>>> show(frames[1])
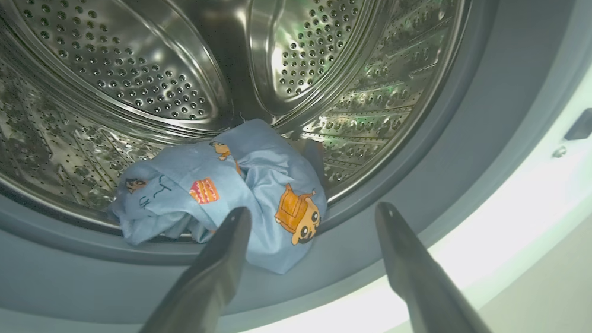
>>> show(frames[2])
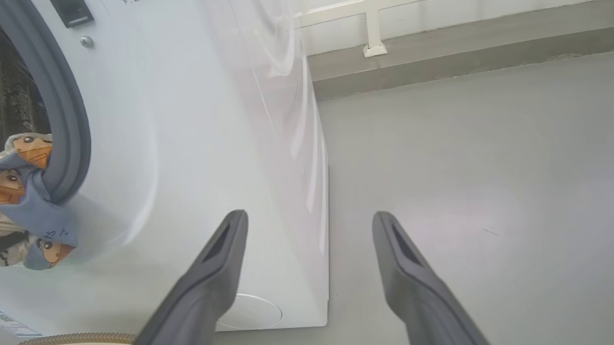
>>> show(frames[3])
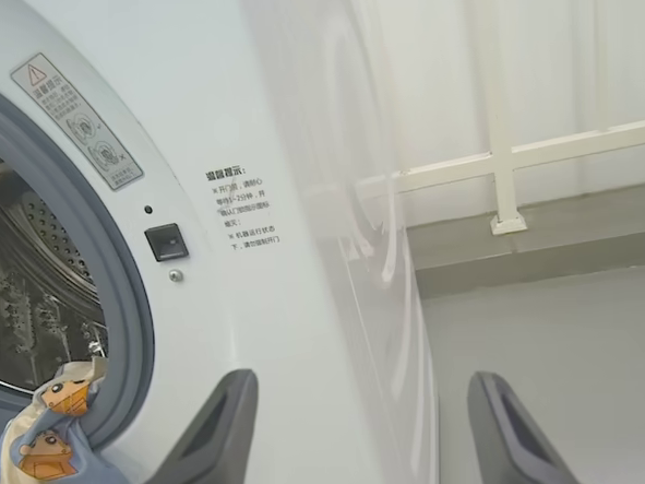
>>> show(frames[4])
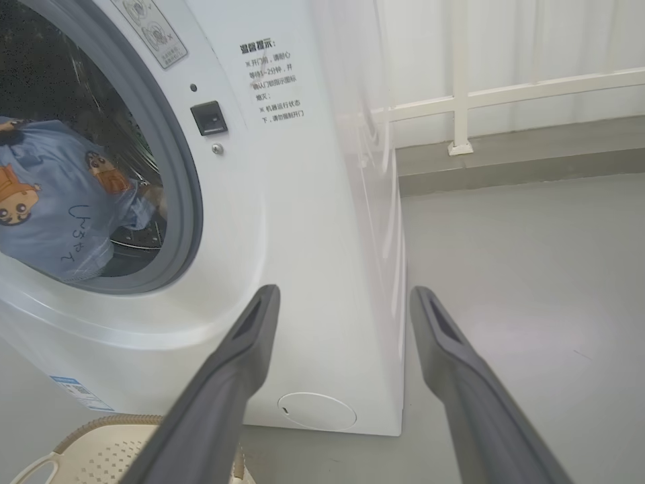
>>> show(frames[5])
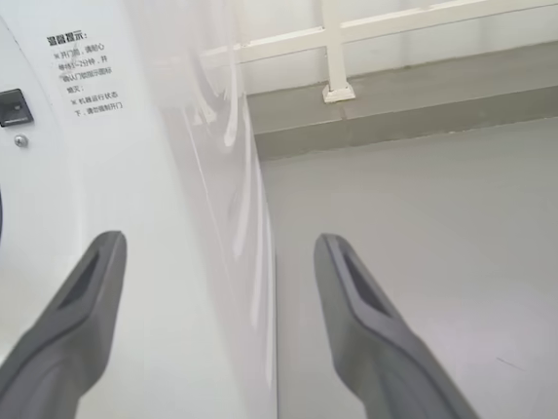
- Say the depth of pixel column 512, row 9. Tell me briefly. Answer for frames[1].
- Pixel column 512, row 9 sits about 0.110 metres away.
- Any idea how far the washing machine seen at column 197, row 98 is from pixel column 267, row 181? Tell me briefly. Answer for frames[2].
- Looks like 0.089 metres.
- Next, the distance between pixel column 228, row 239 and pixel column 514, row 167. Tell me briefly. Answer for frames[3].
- 0.847 metres
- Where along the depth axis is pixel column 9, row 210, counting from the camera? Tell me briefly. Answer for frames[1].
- It's roughly 0.179 metres from the lens.
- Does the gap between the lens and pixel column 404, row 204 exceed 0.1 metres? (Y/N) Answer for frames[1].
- Y
